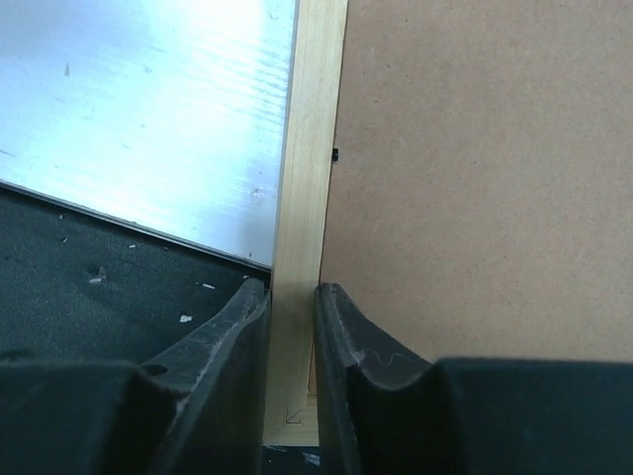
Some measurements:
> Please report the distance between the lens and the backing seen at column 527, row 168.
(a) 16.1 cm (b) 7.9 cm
a
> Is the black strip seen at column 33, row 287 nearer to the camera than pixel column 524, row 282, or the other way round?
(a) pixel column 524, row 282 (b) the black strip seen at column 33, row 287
b
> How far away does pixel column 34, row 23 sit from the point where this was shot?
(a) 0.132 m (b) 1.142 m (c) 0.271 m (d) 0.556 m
a
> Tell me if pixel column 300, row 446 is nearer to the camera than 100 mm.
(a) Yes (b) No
b
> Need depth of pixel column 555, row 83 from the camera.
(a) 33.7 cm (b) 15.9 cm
b
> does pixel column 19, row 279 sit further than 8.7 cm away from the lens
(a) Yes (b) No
a
